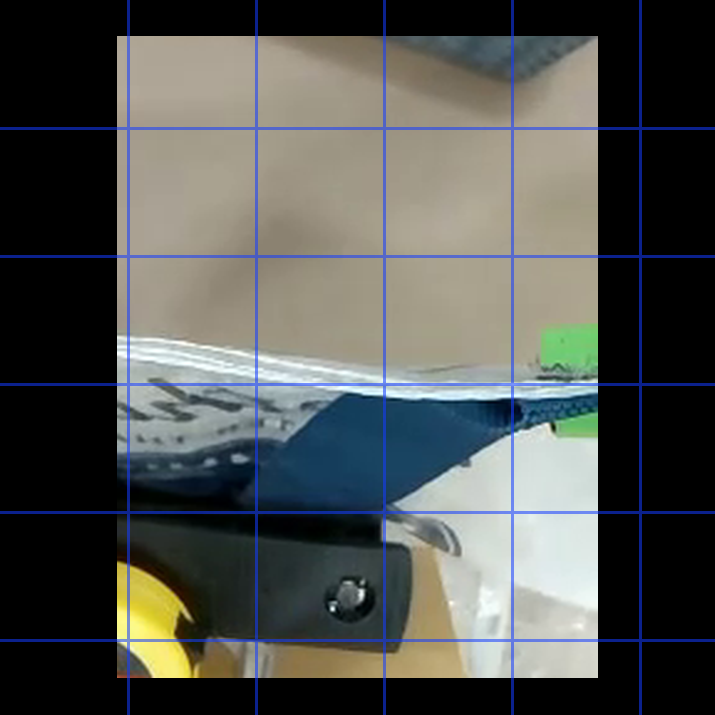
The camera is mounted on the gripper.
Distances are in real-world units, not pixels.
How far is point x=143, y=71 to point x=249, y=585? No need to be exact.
9 inches.
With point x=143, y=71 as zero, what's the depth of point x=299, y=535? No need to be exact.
-5 inches.
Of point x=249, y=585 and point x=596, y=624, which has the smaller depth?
Point x=249, y=585.
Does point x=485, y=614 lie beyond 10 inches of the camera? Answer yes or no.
Yes.
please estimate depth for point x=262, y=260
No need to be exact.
14 inches.
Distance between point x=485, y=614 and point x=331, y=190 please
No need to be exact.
7 inches.
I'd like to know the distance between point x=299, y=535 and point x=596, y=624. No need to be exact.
8 inches.
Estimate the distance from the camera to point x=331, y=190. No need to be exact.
14 inches.
